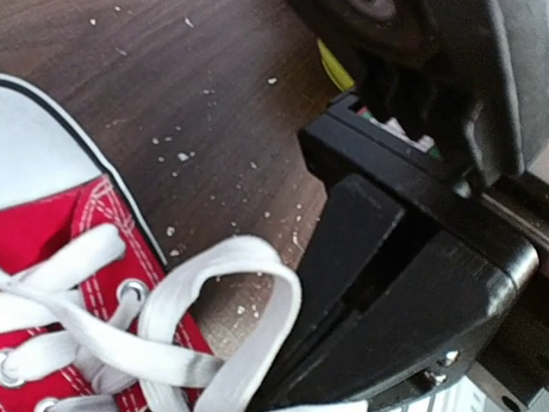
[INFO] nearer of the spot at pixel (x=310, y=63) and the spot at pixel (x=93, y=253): the spot at pixel (x=93, y=253)
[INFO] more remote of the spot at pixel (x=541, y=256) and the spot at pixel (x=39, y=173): the spot at pixel (x=39, y=173)
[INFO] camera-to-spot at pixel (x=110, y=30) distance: 19.0 cm
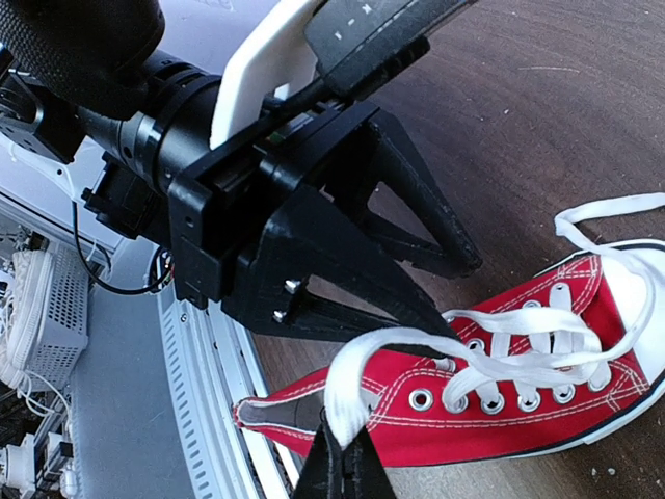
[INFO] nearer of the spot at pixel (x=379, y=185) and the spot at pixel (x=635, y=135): the spot at pixel (x=635, y=135)
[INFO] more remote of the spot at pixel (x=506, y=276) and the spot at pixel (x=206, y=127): the spot at pixel (x=506, y=276)
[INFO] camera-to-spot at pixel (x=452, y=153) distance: 26.0 cm
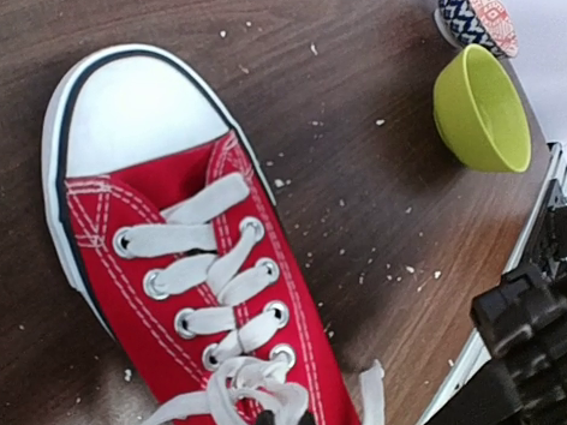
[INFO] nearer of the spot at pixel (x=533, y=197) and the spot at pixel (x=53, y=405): the spot at pixel (x=53, y=405)
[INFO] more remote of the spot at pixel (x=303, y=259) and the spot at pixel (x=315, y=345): the spot at pixel (x=303, y=259)
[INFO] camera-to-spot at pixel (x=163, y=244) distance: 12.4 cm
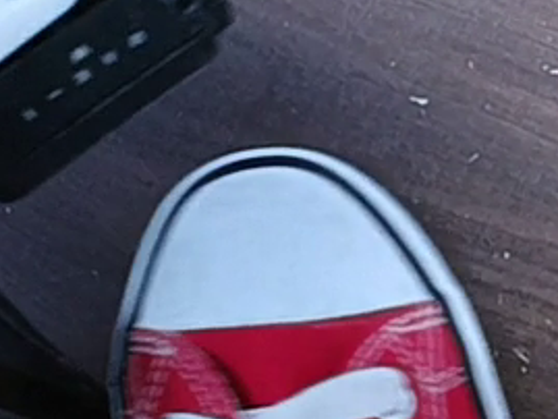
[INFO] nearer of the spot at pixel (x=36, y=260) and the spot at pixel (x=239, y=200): the spot at pixel (x=239, y=200)
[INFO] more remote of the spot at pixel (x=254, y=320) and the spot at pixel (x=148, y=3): the spot at pixel (x=254, y=320)
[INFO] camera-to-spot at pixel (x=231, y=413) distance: 13.9 cm
